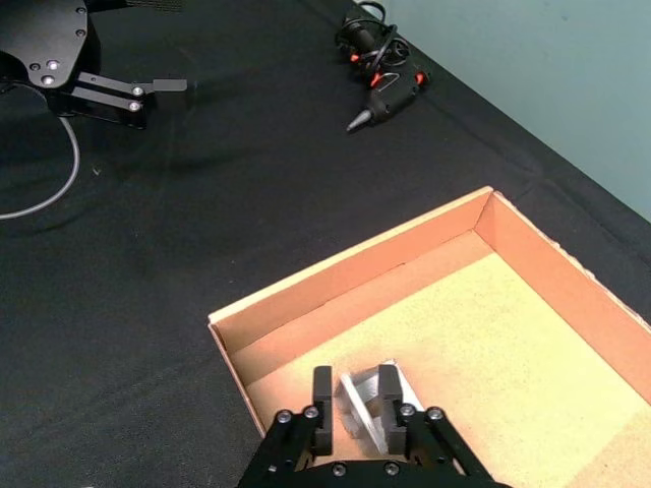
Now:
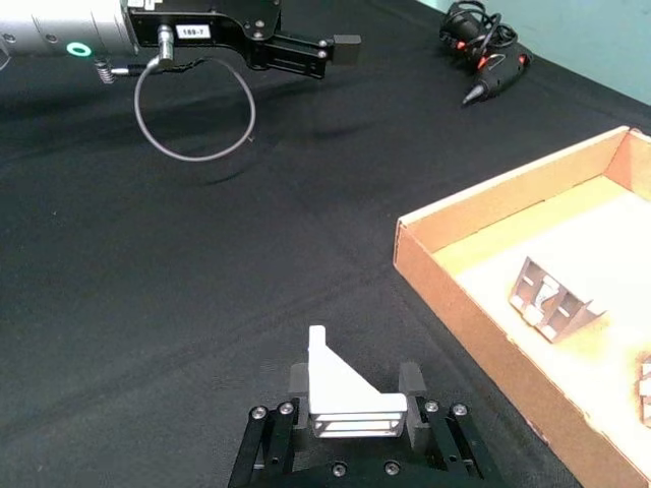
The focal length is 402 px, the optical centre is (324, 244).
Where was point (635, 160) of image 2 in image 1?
[498, 221]
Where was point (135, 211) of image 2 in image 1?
out of view
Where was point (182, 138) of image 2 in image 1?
[15, 167]
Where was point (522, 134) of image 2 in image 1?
[403, 172]
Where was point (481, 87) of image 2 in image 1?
[368, 113]
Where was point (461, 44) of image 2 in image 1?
[354, 56]
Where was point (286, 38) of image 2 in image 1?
[91, 82]
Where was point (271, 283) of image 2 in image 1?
[77, 374]
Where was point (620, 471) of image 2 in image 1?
out of view
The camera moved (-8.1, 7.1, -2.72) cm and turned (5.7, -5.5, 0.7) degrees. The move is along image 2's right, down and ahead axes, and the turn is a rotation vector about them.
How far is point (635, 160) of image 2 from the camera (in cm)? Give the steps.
Match in image 1: (498, 221)
Lens distortion: small
Corrected for the turn = (498, 221) rotated by (-5.7, 5.5, -0.7) degrees = (546, 258)
Shift in y = 258 - 160 = 98 px
Pixels from centre = 258 - 244 = 14 px
Depth = (focal length * move down - pixels from centre * move ahead) / shift = (402 * 7.1 - 14 * (-2.72)) / 98 = (2854.2 - (-38.08)) / 98 = 2892.28 / 98 = 29.5 cm
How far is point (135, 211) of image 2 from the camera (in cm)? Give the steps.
Match in image 1: out of view, so can't triangulate
Estimated depth: about 29.7 cm
